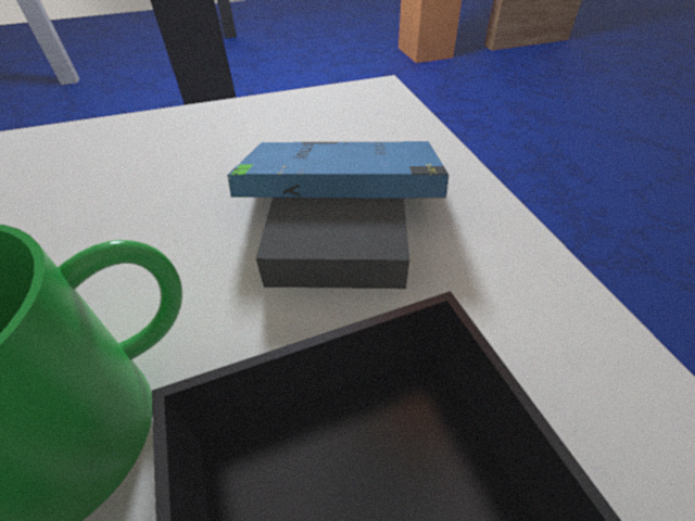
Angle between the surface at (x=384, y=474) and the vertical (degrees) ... 90°
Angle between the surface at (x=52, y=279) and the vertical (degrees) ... 0°
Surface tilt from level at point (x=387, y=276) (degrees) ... 90°
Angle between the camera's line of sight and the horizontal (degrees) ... 46°
